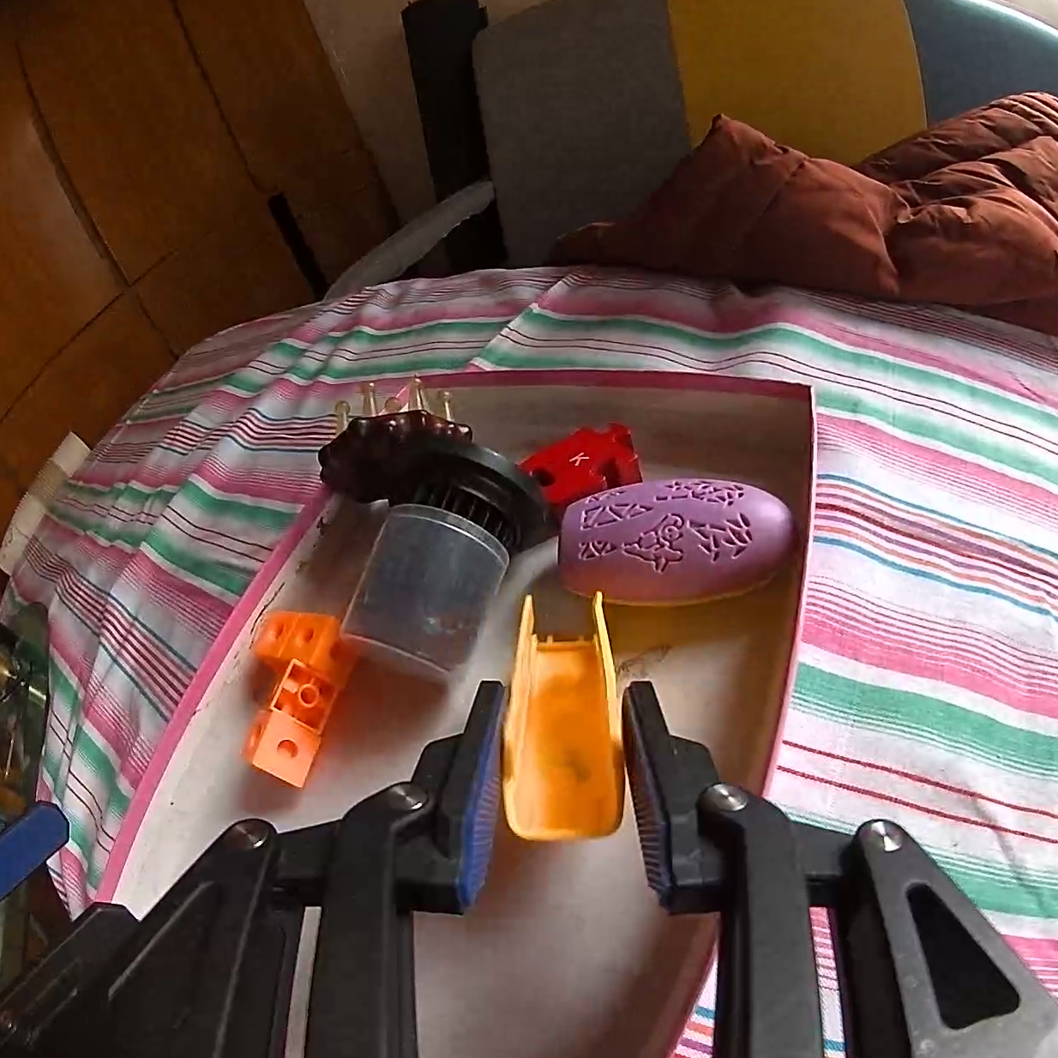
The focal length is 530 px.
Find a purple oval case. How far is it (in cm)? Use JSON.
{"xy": [675, 542], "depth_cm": 15.0}
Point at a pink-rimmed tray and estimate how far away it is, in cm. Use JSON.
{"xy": [795, 610], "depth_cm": 12.6}
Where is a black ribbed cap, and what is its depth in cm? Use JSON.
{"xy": [495, 481], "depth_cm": 16.0}
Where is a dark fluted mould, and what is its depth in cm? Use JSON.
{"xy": [392, 452], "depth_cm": 17.4}
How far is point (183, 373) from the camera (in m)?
0.574
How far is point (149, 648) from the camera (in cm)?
23.7
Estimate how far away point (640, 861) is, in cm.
12.2
